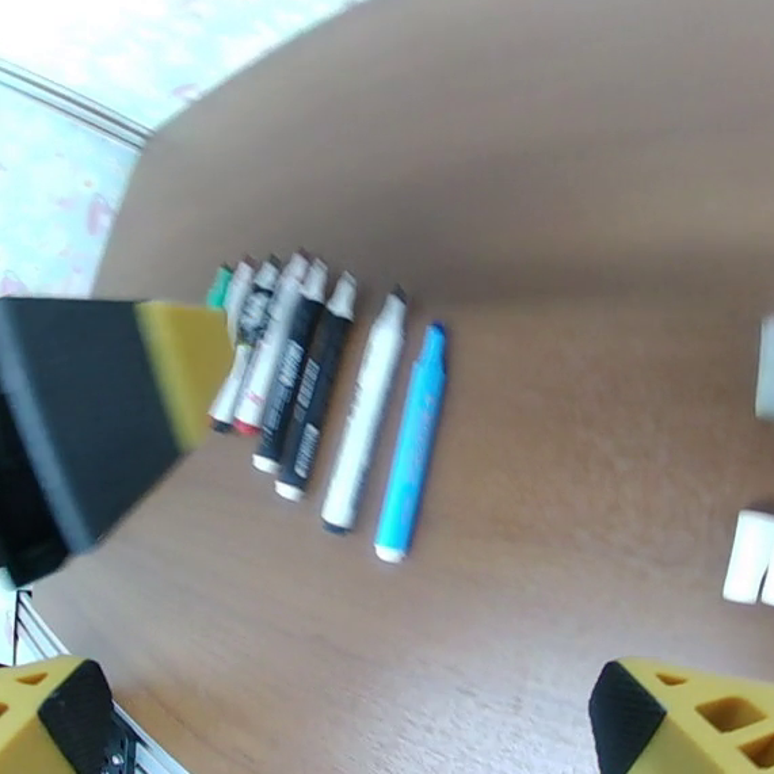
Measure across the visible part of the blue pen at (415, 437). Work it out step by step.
Real size ≈ 12.4 cm
Endpoints: (388, 562), (440, 325)
Size in the image = √((440 - 388)² + (562 - 325)²) = 243 px
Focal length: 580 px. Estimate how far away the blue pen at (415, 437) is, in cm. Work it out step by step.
Distance = focal length × real size / size in the image = 580 × 12.4 / 243 = 29.6 cm
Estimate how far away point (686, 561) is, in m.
0.194
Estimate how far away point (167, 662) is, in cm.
40.2
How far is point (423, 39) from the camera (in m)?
0.377
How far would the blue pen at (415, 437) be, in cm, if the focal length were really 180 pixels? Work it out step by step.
Distance = focal length × real size / size in the image = 180 × 12.4 / 243 = 9.2 cm
